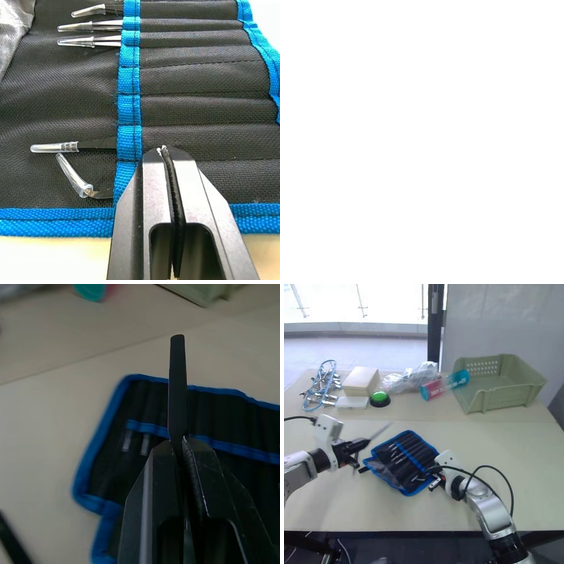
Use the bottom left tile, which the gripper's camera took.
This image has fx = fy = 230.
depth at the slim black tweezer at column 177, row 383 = 115 millimetres
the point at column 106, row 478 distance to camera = 188 millimetres
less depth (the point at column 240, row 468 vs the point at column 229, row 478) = the point at column 229, row 478
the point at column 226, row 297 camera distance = 416 millimetres
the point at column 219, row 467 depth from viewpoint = 68 millimetres
